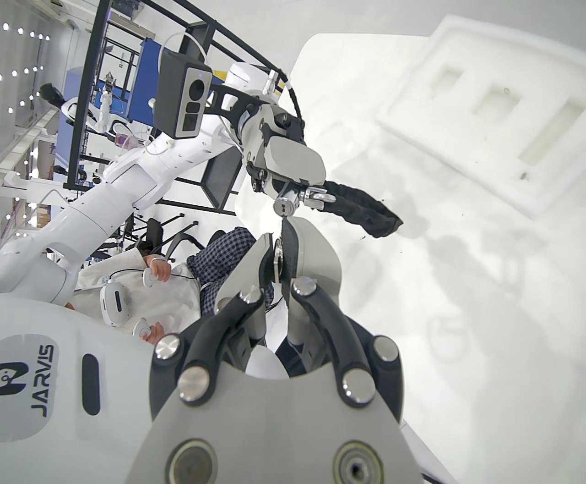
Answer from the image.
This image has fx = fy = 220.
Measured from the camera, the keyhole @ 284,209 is 17.6 centimetres away.
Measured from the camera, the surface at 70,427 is 17.7 centimetres away.
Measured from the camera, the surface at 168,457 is 4.6 centimetres away.
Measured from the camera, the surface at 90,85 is 72.2 centimetres away.
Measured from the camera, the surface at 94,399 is 21.1 centimetres away.
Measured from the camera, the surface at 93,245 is 41.3 centimetres away.
